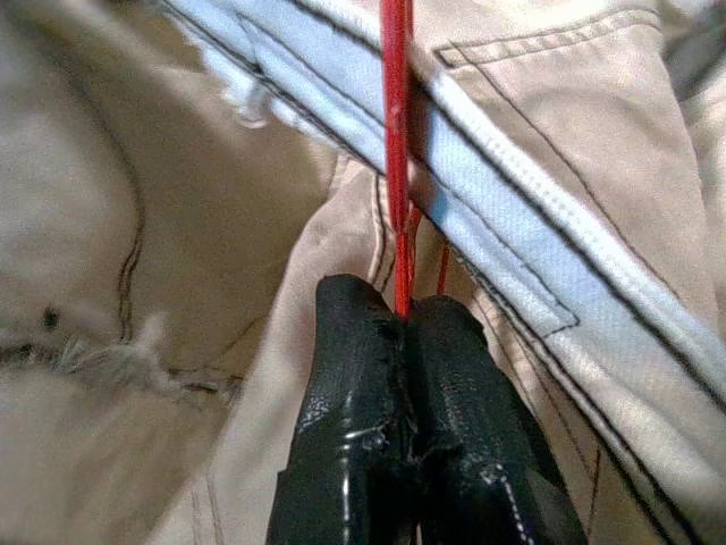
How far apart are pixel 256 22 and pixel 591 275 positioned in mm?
83

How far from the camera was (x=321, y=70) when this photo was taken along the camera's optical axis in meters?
0.09

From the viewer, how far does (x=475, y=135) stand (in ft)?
0.23

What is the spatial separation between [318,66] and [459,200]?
0.129 ft

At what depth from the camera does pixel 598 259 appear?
68 mm

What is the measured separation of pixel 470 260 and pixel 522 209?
21 mm

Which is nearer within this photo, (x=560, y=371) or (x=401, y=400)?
(x=401, y=400)

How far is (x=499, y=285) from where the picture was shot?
88 mm

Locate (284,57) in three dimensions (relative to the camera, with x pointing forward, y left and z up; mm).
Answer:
(100, 17, 46)

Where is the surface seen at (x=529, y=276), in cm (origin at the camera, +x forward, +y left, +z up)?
(8.0, -2.9, -0.1)

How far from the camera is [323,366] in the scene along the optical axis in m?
0.07

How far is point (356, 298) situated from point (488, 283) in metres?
0.03

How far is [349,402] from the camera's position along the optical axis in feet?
0.20

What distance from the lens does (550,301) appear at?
0.08m

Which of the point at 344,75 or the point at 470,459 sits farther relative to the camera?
the point at 344,75

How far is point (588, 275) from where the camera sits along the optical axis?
71 mm

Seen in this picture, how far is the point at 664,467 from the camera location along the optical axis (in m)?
0.07

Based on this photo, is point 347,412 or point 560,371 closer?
point 347,412

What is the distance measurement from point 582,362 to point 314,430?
0.159 ft

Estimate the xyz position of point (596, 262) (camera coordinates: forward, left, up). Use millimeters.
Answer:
(69, -35, 1)

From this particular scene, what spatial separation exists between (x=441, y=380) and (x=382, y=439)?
0.01 meters
